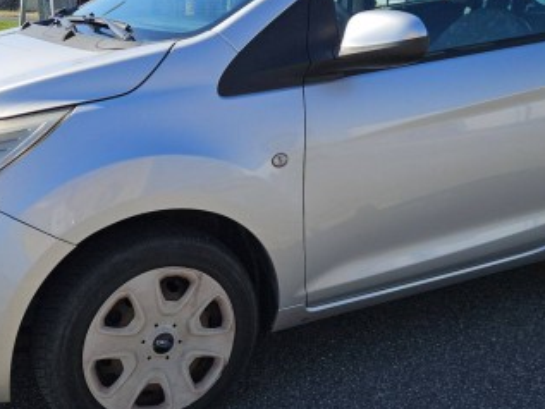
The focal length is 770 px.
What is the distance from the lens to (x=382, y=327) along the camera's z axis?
317 cm

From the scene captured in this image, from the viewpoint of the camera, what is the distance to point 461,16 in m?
2.81

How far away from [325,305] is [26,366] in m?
1.15

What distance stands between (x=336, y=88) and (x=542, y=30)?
1.01m

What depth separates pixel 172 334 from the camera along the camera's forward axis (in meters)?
2.36

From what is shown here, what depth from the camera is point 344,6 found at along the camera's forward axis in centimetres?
260

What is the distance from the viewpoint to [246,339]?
98.7 inches

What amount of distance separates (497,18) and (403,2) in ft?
1.23

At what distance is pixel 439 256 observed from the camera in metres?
2.78

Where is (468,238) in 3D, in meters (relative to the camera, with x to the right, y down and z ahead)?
(0.73, 0.13, 2.84)

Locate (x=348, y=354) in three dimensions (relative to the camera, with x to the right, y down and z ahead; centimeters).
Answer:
(29, 58, 295)

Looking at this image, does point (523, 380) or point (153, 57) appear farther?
point (523, 380)

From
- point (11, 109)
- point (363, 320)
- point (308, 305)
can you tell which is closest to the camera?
point (11, 109)

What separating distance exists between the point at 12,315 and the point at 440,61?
1.61 m

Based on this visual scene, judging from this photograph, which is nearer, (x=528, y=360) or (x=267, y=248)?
(x=267, y=248)

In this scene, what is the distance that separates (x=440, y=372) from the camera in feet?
9.25

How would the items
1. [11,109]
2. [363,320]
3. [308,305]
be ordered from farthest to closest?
[363,320], [308,305], [11,109]

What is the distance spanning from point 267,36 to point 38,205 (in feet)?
2.84

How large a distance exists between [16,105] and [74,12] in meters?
1.24

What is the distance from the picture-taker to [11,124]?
6.94ft

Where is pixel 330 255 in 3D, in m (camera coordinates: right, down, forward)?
(0.20, 0.17, 2.55)

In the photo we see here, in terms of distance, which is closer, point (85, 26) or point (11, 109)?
point (11, 109)

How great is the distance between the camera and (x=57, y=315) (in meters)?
2.17
